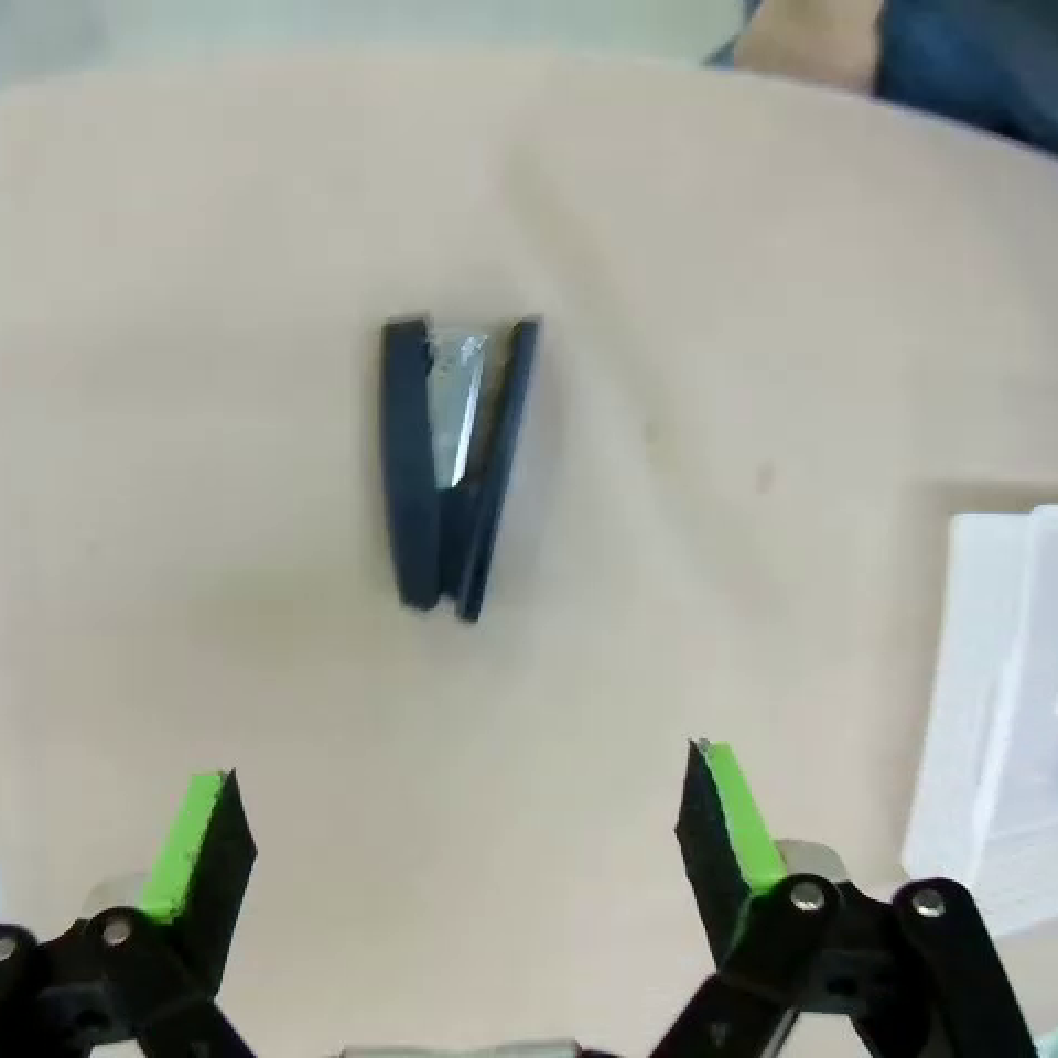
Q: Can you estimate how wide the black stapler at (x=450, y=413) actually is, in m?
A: 0.050 metres
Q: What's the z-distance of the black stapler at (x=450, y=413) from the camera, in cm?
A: 30.8 centimetres
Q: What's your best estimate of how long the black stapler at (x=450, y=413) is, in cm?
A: 10.7 centimetres
